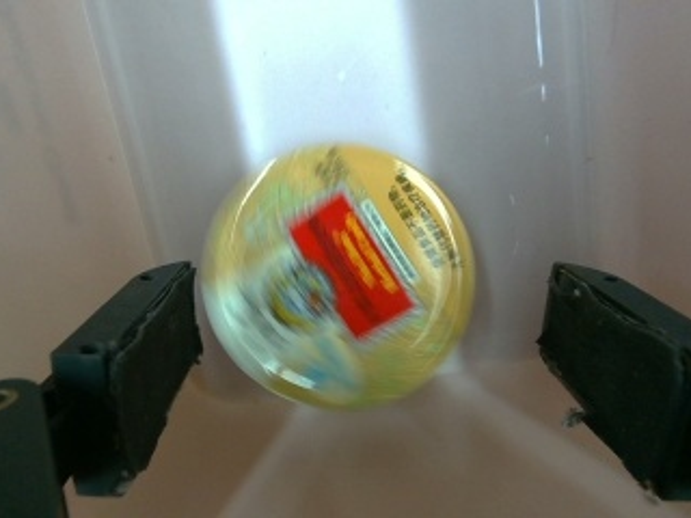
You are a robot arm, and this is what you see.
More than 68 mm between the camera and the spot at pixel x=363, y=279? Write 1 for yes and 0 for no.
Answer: 1
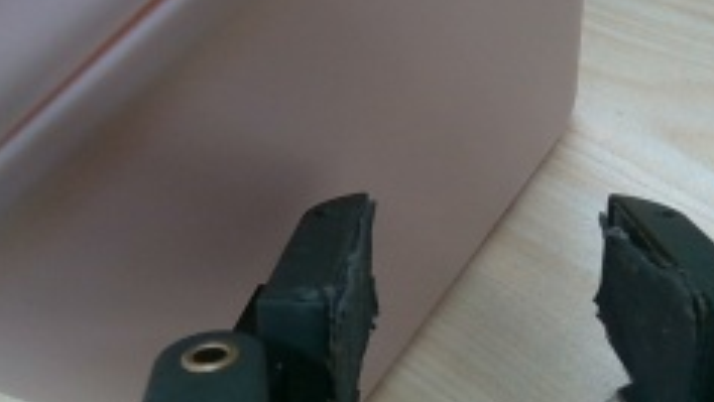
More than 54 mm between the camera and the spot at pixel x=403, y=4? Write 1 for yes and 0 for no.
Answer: 1
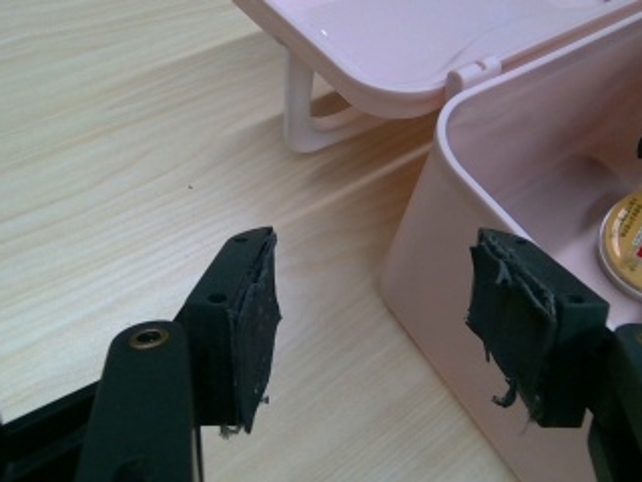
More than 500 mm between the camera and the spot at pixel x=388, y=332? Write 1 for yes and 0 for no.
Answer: 0
